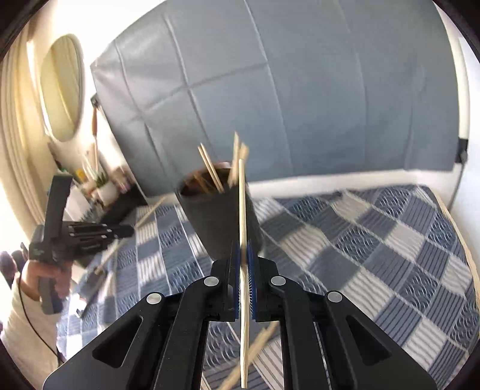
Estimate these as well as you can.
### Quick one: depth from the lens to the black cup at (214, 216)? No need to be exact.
About 24 cm

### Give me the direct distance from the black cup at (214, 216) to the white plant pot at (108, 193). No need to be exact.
About 57 cm

